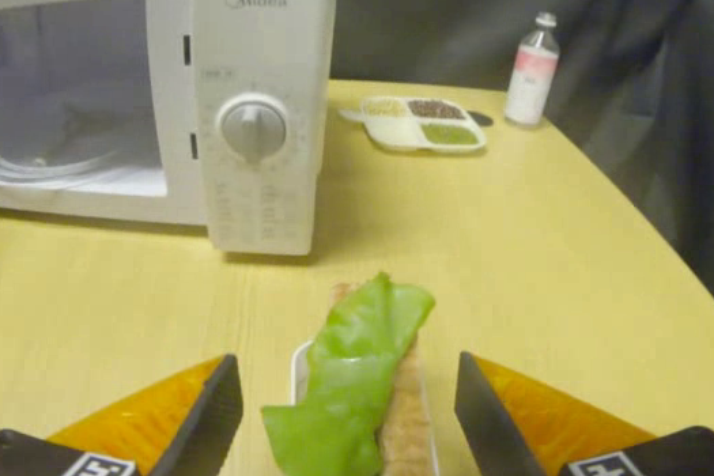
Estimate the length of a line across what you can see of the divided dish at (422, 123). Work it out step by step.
Real span: about 16.2 cm
Edges: (362, 120), (480, 128)
Apparent span = sqrt((480 - 362)^2 + (128 - 120)^2) = 118 px
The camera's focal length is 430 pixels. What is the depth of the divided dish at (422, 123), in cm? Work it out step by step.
Depth = focal length * real span / apparent span = 430 * 16.2 / 118 = 59.0 cm
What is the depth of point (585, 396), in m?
0.242
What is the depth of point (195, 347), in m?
0.260
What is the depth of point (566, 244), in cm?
39.2
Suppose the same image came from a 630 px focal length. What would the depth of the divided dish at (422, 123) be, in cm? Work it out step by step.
Depth = focal length * real span / apparent span = 630 * 16.2 / 118 = 86.5 cm
